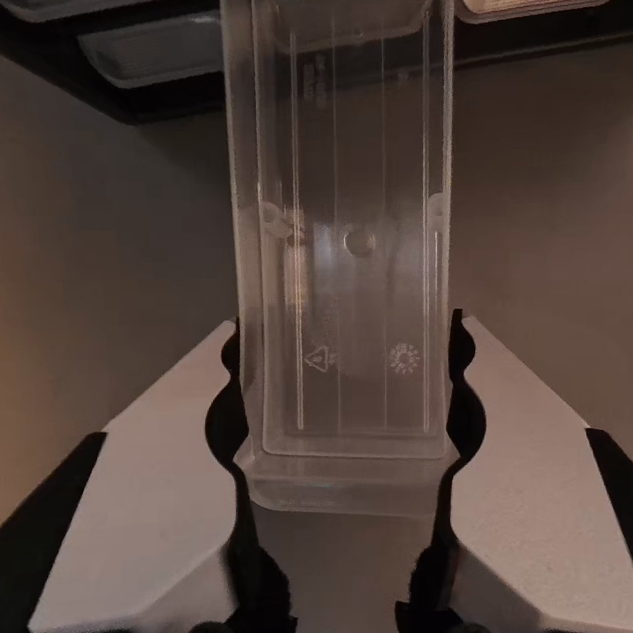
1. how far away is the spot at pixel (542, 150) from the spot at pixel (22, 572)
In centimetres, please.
23 cm
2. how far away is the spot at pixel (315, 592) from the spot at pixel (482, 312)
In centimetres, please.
16 cm
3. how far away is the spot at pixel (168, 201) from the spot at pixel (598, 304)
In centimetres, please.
20 cm
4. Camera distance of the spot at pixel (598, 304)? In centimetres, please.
22 cm
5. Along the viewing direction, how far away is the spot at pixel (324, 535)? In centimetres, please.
24 cm
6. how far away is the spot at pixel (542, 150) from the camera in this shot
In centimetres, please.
21 cm
